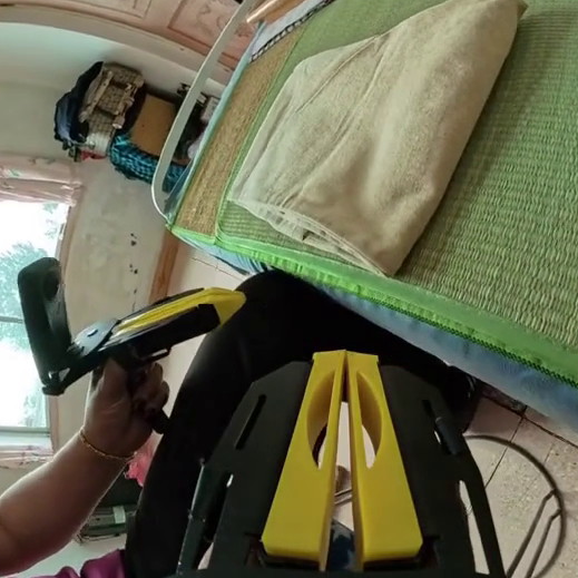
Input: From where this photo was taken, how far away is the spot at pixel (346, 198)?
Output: The depth is 12.3 inches.
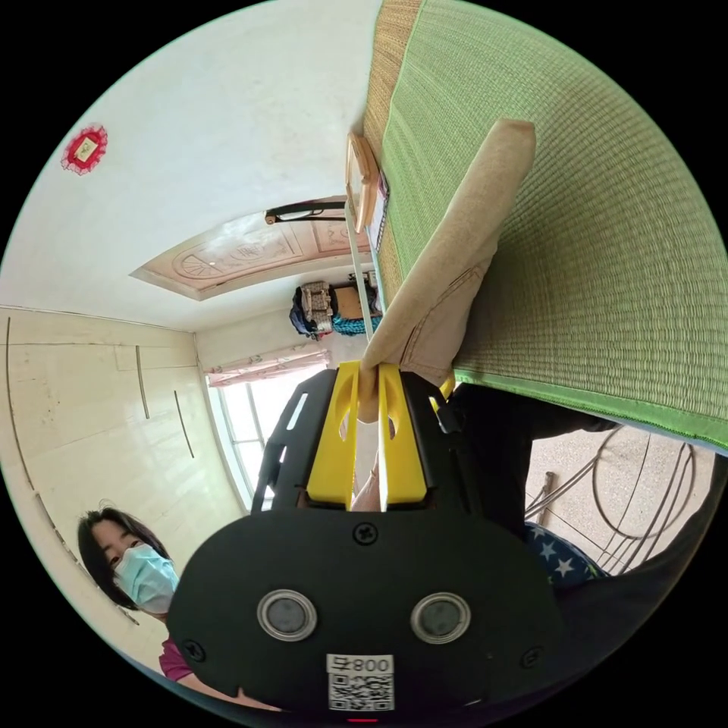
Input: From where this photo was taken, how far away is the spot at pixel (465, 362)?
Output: The depth is 16.2 inches.
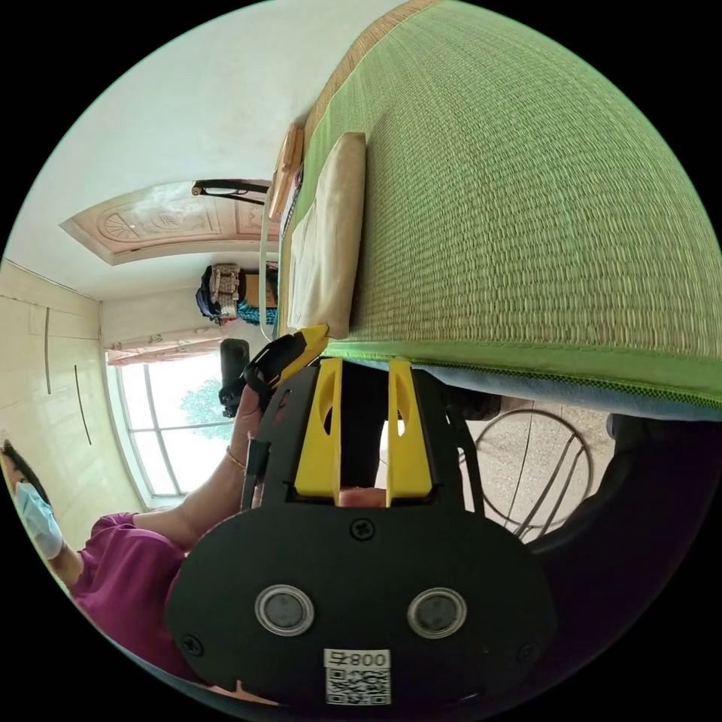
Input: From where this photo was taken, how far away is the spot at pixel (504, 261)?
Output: The depth is 4.4 inches.
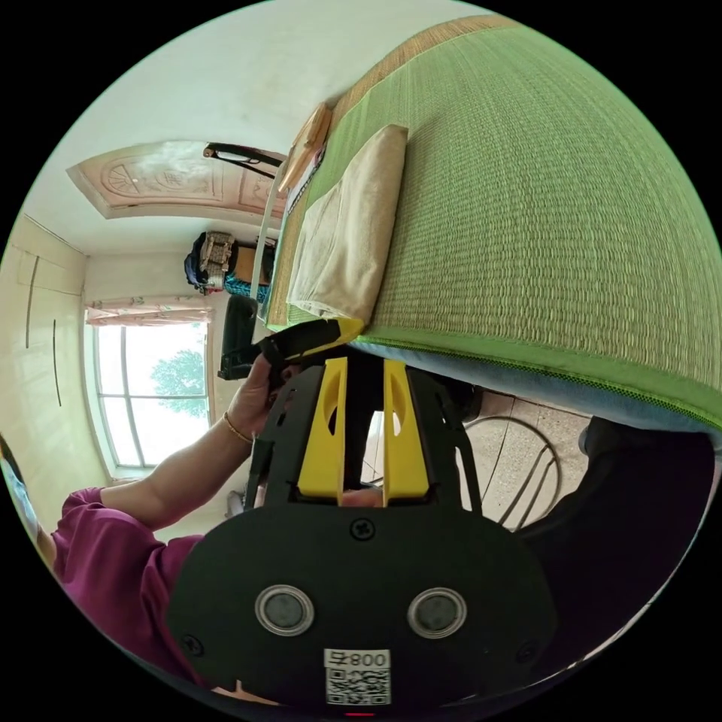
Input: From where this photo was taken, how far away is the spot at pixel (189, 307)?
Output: The depth is 92.2 inches.
